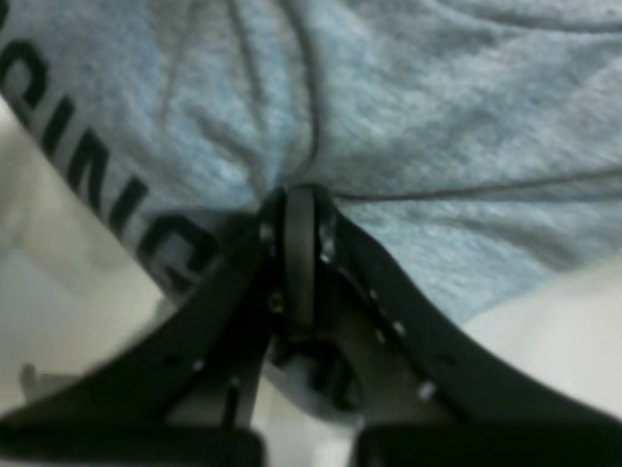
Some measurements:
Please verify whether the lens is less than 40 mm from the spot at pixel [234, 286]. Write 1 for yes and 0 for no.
0
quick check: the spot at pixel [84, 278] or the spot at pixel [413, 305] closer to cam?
spot at pixel [413, 305]
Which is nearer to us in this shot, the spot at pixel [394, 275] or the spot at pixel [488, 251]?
spot at pixel [394, 275]
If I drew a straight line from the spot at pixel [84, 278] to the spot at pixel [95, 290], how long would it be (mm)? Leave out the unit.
6
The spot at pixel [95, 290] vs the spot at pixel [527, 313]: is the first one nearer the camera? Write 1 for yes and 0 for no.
0
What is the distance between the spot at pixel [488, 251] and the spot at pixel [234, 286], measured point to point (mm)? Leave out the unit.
77
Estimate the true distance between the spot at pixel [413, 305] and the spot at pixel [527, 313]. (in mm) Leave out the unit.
59
